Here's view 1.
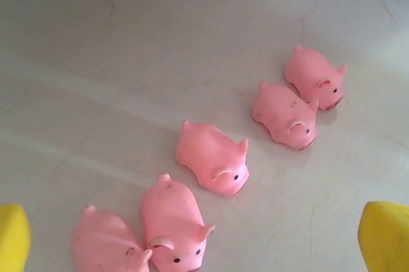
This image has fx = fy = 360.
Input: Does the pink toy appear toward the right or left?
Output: left
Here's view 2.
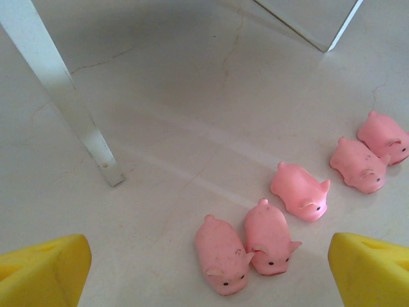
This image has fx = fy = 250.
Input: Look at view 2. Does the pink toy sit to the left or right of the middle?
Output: right
